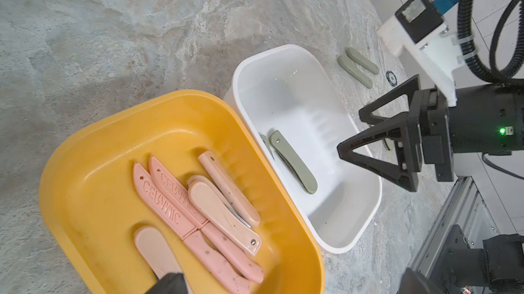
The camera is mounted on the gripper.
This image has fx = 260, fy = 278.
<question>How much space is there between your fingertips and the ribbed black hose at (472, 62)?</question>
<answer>0.202m</answer>
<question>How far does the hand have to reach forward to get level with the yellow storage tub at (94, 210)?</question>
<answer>0.109m</answer>
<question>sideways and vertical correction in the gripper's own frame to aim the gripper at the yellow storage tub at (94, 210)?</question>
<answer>Left: 0.172m and down: 0.072m</answer>
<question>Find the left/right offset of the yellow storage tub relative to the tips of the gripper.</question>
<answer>Left: 0.172m</answer>
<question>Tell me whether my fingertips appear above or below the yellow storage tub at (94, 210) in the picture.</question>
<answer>Below</answer>
